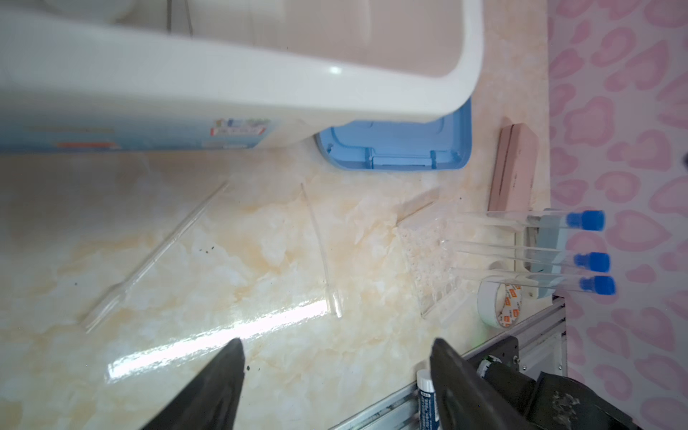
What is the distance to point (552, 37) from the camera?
20.71 inches

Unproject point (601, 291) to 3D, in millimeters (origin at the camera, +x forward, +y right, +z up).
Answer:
(208, 231, -62)

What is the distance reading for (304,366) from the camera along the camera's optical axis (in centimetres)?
25.0

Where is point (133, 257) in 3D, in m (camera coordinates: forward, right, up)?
(0.184, -0.154, -0.031)

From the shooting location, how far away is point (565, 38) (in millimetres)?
509

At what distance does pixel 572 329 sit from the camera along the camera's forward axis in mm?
534

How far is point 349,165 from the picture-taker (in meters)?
0.27

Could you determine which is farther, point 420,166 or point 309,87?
point 420,166

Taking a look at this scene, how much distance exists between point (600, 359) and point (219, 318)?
739mm

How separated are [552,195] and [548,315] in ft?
0.81

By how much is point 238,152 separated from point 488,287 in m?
0.40

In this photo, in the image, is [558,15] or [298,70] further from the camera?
[558,15]

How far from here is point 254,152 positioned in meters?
0.23

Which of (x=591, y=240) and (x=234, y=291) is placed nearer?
(x=234, y=291)

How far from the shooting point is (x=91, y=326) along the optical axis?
0.17m

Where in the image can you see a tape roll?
[498,302]

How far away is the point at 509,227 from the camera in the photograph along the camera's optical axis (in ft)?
1.29

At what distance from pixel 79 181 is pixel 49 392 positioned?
0.450ft

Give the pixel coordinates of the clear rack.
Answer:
(431,256)
